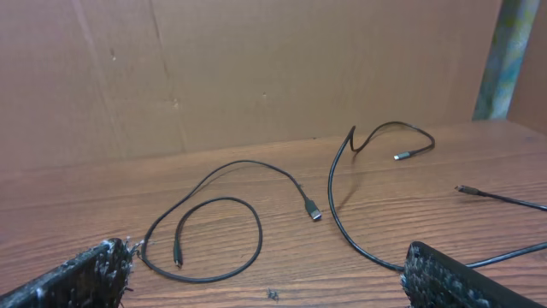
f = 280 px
Could you tell me how far to the left or right the small plug at (314, 212) is from the fingers in inches? A rough figure will do.
Answer: Roughly 2 inches to the right for the small plug at (314, 212).
Is the gripper going to be short of the small plug at (314, 212) even after moving 13 inches in the direction it points?
Answer: No.
